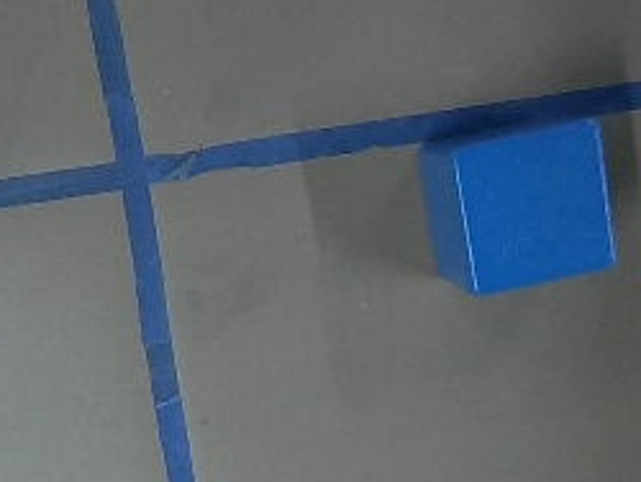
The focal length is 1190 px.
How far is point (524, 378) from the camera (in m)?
0.448
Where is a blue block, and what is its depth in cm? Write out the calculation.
Position in the image: (521, 196)
Edge pixels: (428, 221), (606, 198)
Apparent size = sqrt((606 - 428)**2 + (221 - 198)**2) = 179 px
True size ~ 6.1 cm
Depth = focal length * true size / apparent size = 1190 * 6.1 / 179 = 40.6 cm
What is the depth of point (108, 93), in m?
0.412
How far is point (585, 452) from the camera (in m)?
0.457
